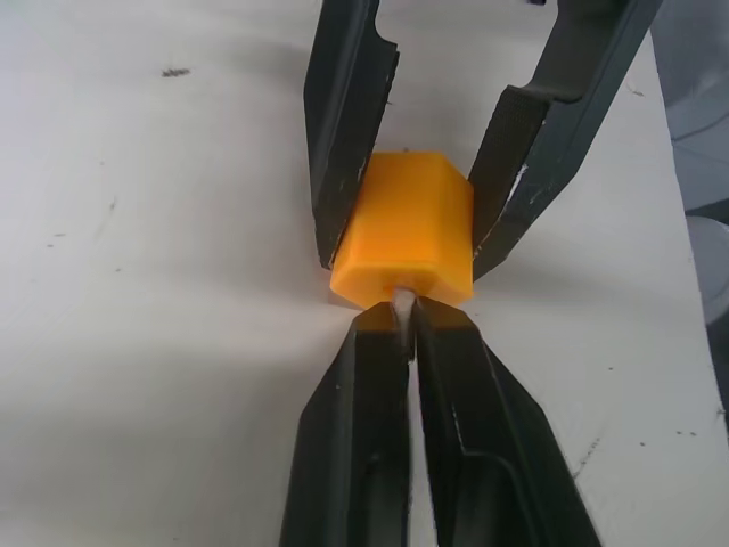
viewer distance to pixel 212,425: 3.6 inches.
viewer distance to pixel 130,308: 3.9 inches.
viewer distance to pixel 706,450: 4.1 inches.
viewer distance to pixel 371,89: 3.1 inches.
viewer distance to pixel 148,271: 4.1 inches.
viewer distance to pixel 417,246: 3.5 inches.
